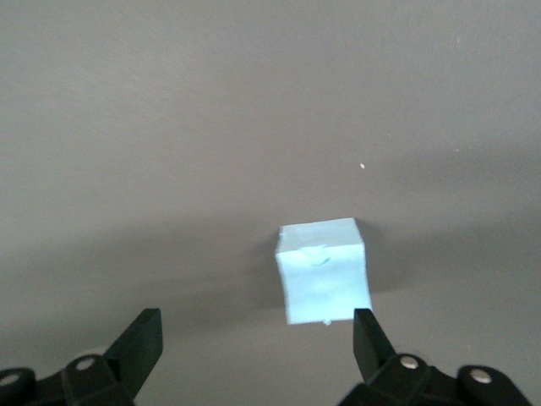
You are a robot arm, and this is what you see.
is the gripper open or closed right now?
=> it's open
What's the distance from my viewpoint to pixel <166, 88>?
=> 26cm.
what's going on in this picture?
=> a pale, bluish-white cube-like object sits on a plain grey surface, with two black gripper fingers at the bottom of the view.
Please report the distance between the lens and the blue block at <322, 271>.
=> 23cm.
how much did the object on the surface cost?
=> i can't tell its price from a photo.
What is the distance between the blue block at <322, 271> and pixel <31, 330>, measured point to point?
=> 31cm.
